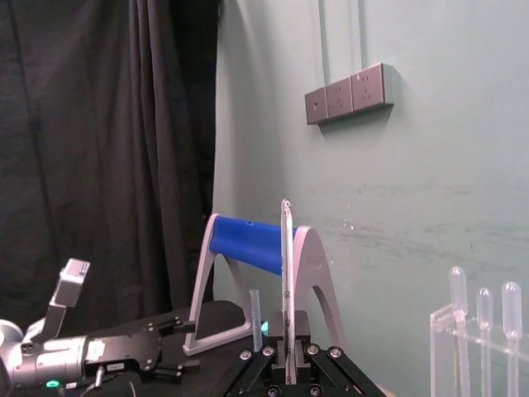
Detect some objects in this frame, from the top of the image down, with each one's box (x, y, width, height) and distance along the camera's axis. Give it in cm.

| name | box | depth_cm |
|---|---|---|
| black curtain | [0, 0, 218, 334] | 118.8 |
| wall power socket | [350, 64, 43, 48] | 72.3 |
| wall power socket | [326, 78, 27, 41] | 80.6 |
| blue and white stand | [183, 214, 165, 142] | 52.8 |
| plastic dropper pipette | [450, 266, 20, 131] | 33.4 |
| clear plastic tube | [450, 266, 18, 55] | 33.4 |
| clear acrylic rack | [430, 267, 99, 130] | 36.0 |
| plastic dropper pipette | [503, 282, 19, 115] | 29.6 |
| clear plastic tube | [503, 282, 19, 58] | 29.6 |
| plastic dropper pipette | [477, 288, 16, 109] | 31.6 |
| clear plastic tube | [250, 289, 13, 63] | 61.1 |

